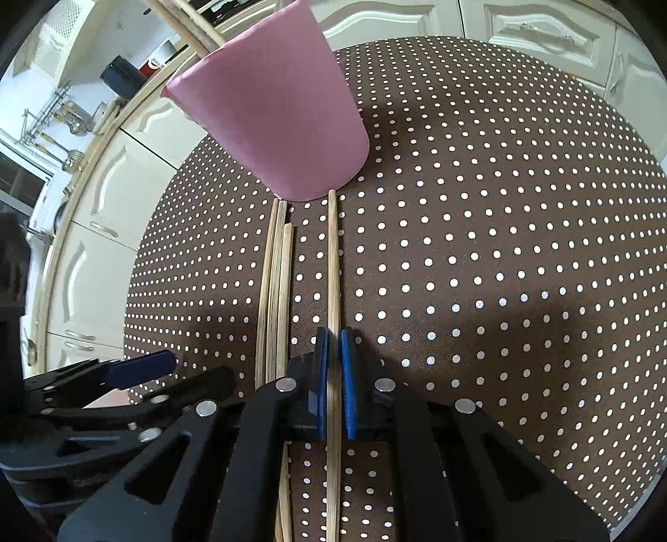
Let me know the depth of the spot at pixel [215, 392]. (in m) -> 0.124 m.
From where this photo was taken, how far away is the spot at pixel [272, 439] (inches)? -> 2.1 in.
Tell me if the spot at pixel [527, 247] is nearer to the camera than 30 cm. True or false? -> True.
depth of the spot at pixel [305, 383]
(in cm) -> 8.1 cm.
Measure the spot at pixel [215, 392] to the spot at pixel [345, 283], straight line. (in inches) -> 3.9 in.
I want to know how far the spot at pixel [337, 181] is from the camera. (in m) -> 0.155 m.
